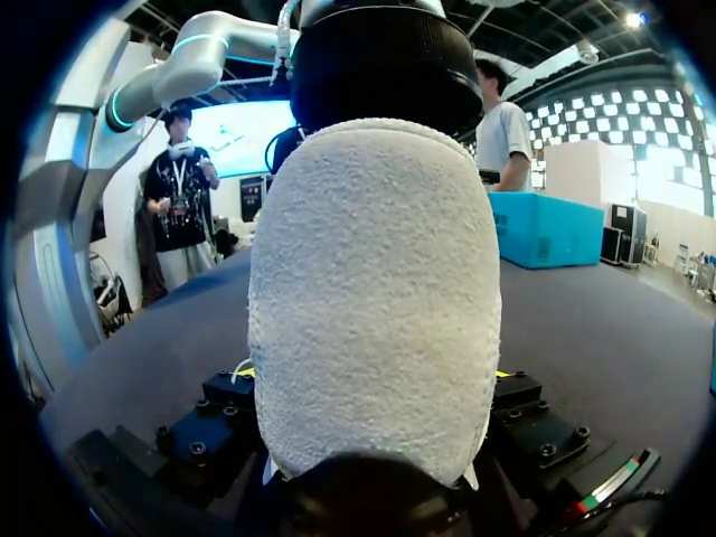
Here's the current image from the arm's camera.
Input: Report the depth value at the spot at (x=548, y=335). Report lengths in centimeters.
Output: About 17.5 cm from the camera.
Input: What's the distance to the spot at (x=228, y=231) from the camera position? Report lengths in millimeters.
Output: I'd estimate 3246 mm.
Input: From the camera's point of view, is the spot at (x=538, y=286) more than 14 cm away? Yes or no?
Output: Yes
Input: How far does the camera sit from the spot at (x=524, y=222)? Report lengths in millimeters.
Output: I'd say 370 mm.
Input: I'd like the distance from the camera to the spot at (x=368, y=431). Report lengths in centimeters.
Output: The camera is 4.0 cm from the spot at (x=368, y=431).
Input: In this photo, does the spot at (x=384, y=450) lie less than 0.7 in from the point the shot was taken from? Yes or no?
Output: No
